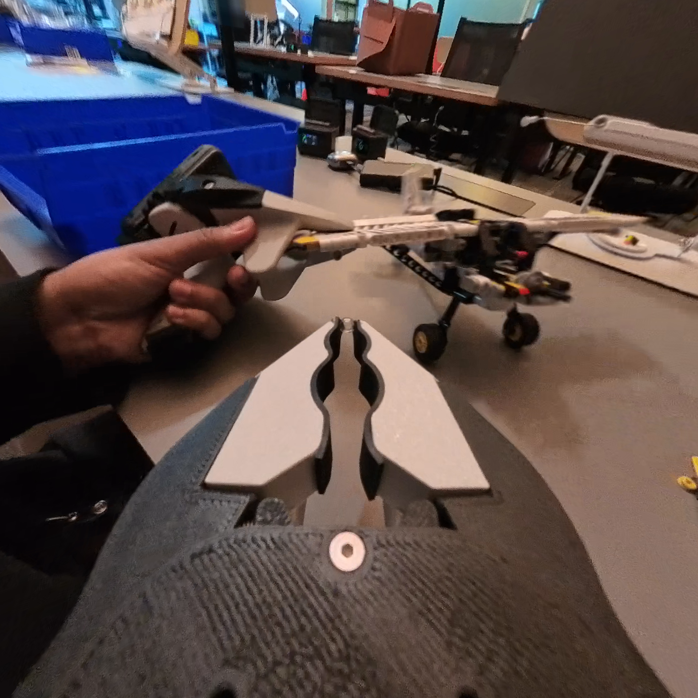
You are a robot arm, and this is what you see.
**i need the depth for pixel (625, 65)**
31.6 cm

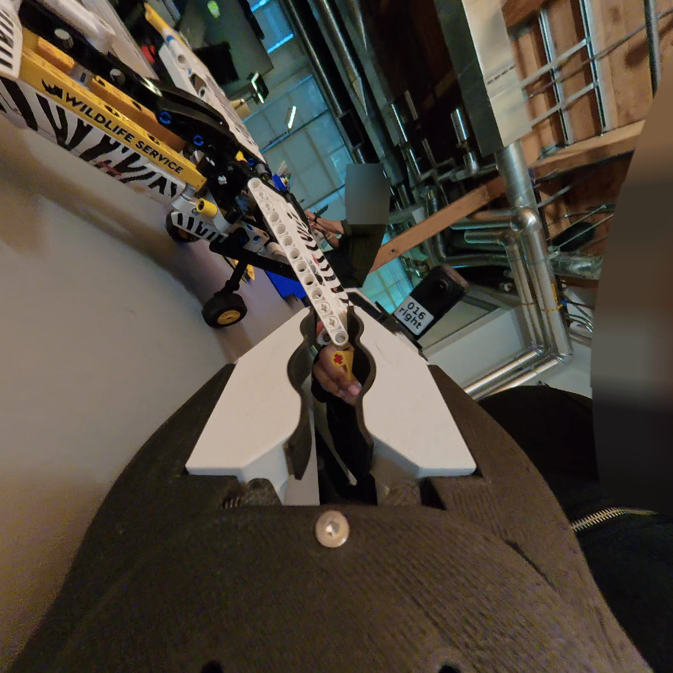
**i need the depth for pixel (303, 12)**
452.2 cm

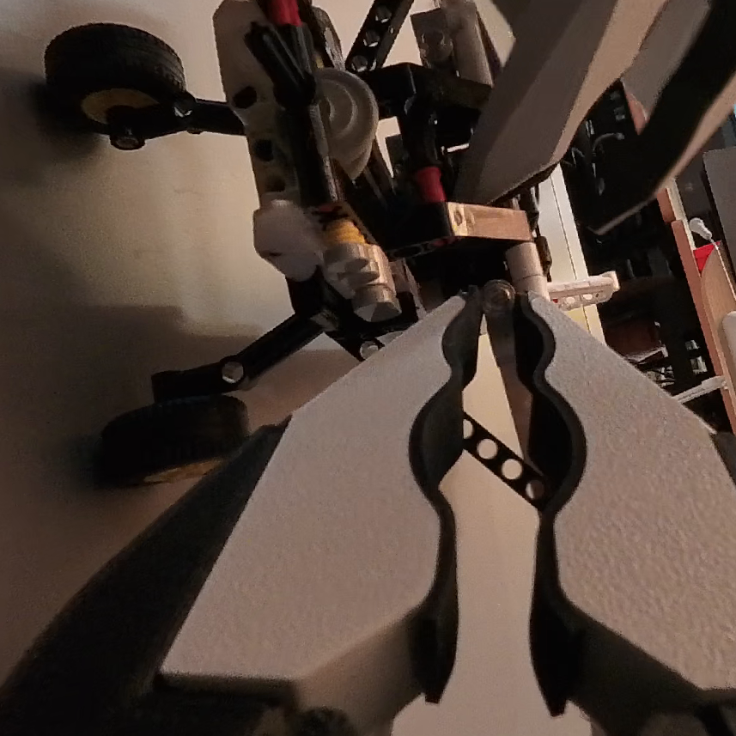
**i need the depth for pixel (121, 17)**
21.7 cm

